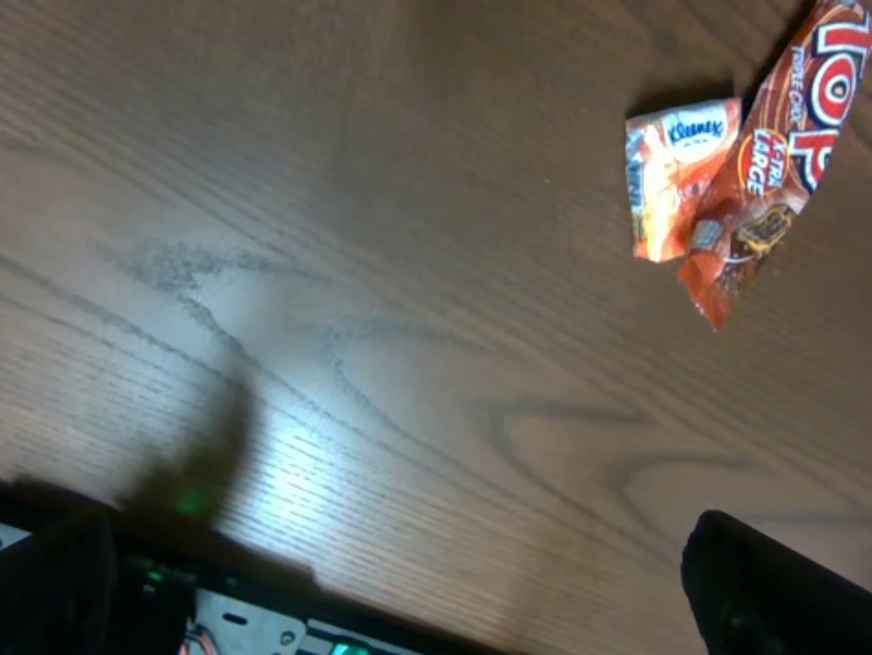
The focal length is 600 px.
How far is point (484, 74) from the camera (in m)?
0.304
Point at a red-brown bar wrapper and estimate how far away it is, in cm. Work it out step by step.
Pixel: (764, 186)
Edges: (738, 140), (818, 181)
Size in pixels = sqrt((818 - 738)**2 + (181 - 140)**2) = 90 px
Real size ~ 4.3 cm
Depth = focal length * real size / size in pixels = 600 * 4.3 / 90 = 28.7 cm
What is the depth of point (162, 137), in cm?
30.4
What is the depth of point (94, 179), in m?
0.308
